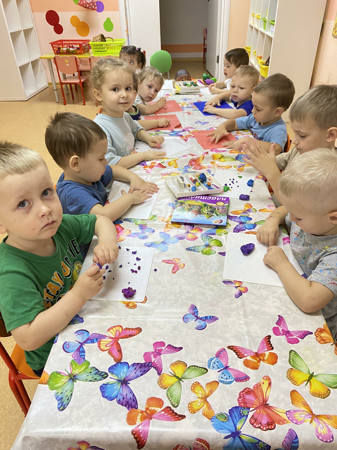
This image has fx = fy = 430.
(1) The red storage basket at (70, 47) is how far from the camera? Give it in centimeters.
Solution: 398.8 centimeters
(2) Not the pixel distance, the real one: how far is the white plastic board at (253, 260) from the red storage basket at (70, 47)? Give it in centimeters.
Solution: 351.3 centimeters
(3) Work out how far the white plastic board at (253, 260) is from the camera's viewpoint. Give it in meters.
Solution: 1.141 meters
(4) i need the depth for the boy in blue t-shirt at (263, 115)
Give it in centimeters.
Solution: 178.0 centimeters
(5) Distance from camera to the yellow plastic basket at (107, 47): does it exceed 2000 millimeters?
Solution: Yes
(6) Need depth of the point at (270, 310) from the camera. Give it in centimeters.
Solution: 101.2 centimeters
